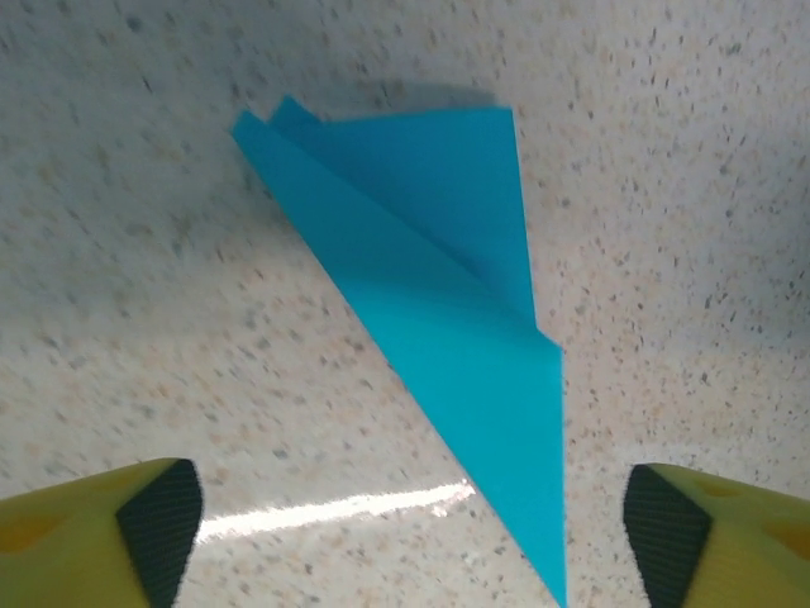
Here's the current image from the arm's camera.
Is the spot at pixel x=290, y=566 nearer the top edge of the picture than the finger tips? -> no
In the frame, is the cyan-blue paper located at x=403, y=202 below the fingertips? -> no
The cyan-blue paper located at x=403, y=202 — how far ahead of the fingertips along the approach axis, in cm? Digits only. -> 8.1
